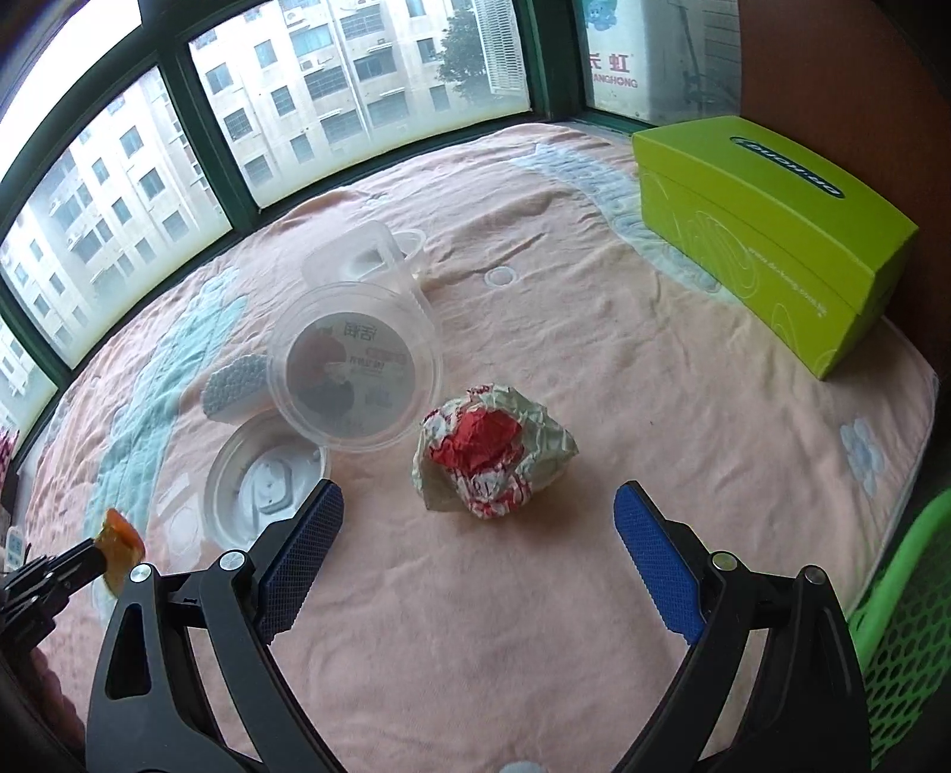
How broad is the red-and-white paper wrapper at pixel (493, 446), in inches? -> approx. 2.5 inches
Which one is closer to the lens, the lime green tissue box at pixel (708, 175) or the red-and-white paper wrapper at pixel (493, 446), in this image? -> the red-and-white paper wrapper
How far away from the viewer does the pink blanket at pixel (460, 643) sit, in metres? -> approx. 0.124 metres
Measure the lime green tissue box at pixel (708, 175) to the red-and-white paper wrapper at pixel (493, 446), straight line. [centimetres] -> approx. 21.5 centimetres
